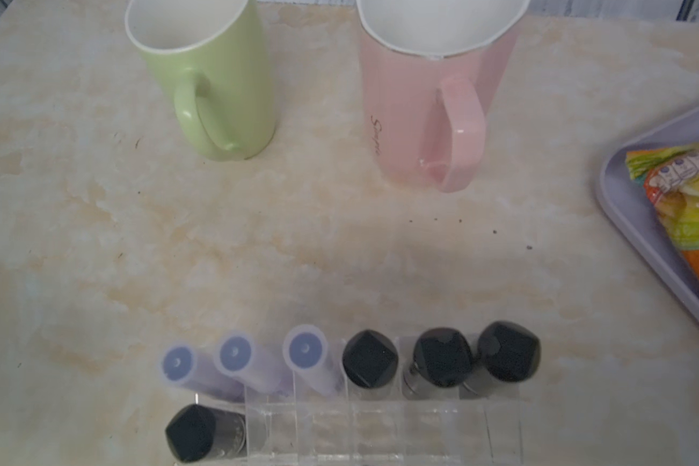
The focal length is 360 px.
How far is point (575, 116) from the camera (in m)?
0.263
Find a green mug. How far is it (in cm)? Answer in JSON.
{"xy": [194, 29], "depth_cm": 24.8}
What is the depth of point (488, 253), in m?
0.238
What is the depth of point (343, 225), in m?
0.261
